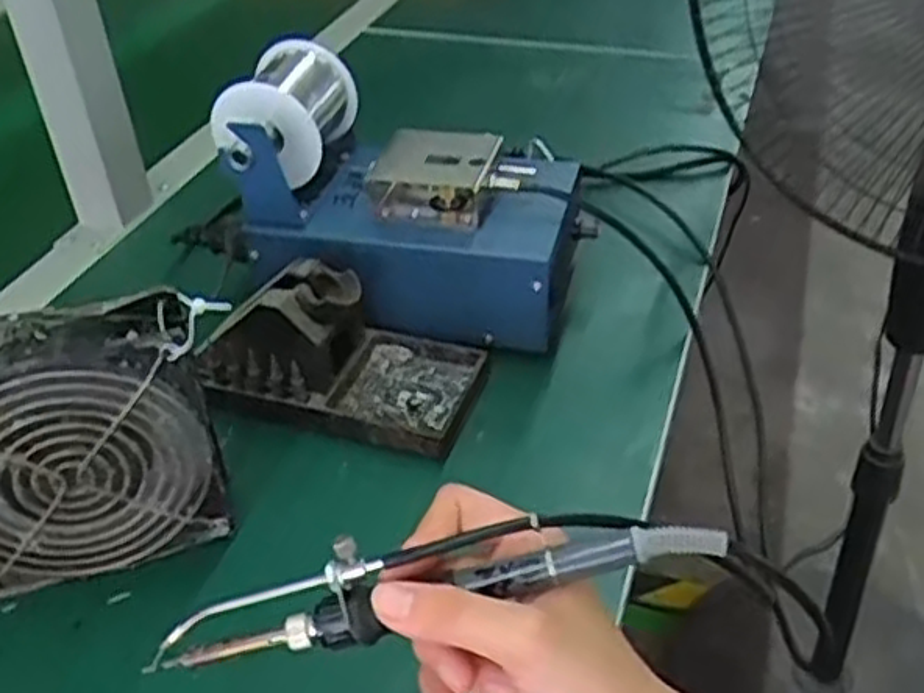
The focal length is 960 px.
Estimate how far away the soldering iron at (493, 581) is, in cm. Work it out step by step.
Edge pixels: (174, 626), (726, 555)
Physical size across the view ≈ 19.8 cm
Apparent size = √((726 - 174)² + (626 - 555)²) = 557 px
Distance = focal length × physical size / apparent size = 960 × 19.8 / 557 = 34.1 cm
